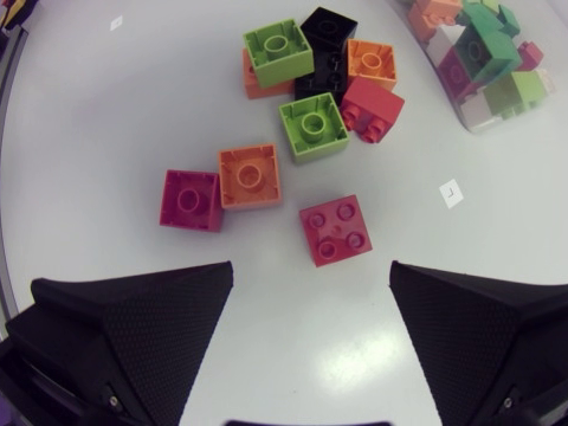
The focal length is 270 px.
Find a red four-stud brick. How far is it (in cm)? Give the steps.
Position in the image: (335, 230)
Edges: (306, 239), (364, 222)
Size in pixels = √((364 - 306)² + (239 - 222)²) = 60 px
True size ≈ 3.2 cm
Depth = focal length × true size / size in pixels = 270 × 3.2 / 60 = 14.4 cm
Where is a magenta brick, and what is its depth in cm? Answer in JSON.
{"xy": [191, 198], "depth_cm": 14.0}
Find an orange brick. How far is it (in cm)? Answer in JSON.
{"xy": [249, 174], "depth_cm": 14.6}
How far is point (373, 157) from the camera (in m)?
0.167
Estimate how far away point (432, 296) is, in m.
0.072
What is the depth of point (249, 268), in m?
0.153
